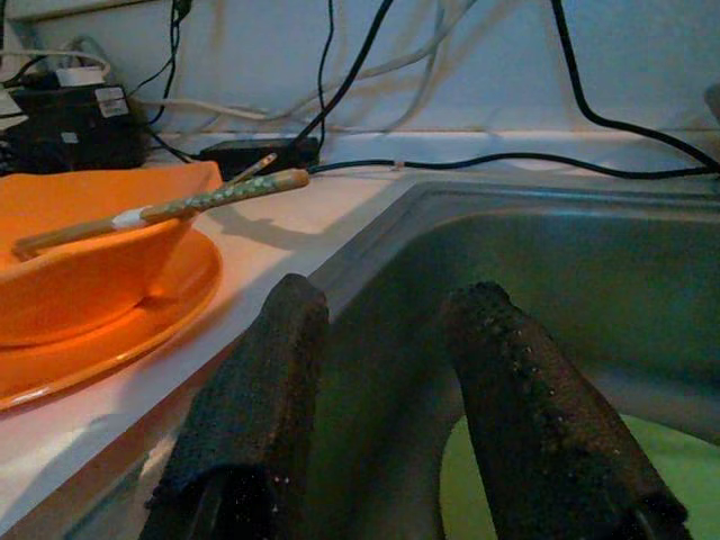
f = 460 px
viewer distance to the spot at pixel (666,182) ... 14.6 inches
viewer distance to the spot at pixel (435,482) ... 12.6 inches
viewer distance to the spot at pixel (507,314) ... 3.2 inches
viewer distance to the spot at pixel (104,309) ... 8.9 inches
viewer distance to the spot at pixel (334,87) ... 18.6 inches
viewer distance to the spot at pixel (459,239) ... 14.1 inches
